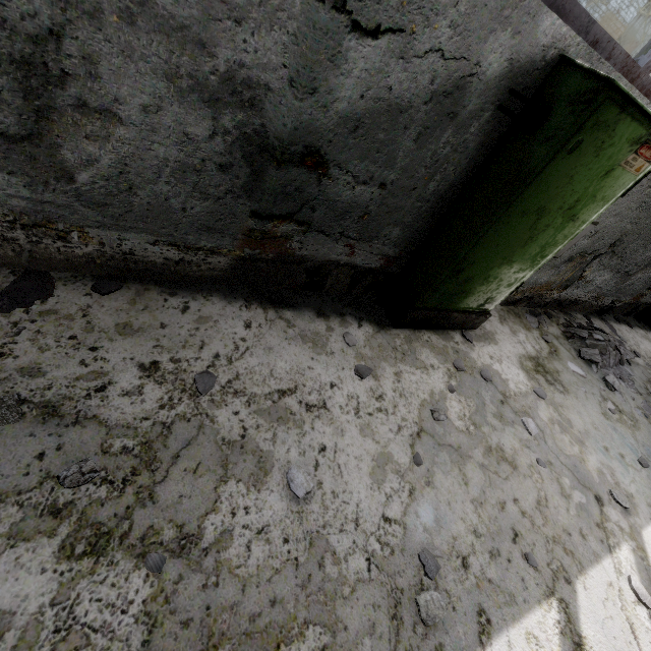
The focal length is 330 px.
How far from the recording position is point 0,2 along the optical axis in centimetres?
139

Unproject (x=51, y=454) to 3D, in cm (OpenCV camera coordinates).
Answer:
(-148, 70, 176)

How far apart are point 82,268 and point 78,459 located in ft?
4.76

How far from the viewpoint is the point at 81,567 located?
1542 millimetres

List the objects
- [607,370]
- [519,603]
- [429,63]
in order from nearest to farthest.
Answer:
1. [429,63]
2. [519,603]
3. [607,370]

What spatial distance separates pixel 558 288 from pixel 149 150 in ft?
19.3

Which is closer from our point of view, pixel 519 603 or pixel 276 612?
pixel 276 612

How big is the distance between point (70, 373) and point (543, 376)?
16.5ft

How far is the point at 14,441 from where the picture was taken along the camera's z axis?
173cm

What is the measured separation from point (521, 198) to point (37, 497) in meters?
3.70

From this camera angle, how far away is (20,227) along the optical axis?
6.97 feet

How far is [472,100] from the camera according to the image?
2.34 meters

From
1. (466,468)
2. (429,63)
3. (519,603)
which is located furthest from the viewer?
(466,468)

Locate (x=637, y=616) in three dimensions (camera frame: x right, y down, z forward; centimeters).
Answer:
(247, 231, 258)

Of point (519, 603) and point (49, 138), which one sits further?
point (519, 603)

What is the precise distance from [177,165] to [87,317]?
1246 millimetres

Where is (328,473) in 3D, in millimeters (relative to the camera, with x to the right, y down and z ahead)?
(18, 1049, 2307)

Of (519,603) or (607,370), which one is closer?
(519,603)

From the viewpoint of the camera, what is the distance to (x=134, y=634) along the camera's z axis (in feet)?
4.84

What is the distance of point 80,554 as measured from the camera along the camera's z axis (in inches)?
61.7

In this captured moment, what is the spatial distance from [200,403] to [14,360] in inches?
43.5

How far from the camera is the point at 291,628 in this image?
1706 millimetres

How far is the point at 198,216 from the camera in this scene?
243cm
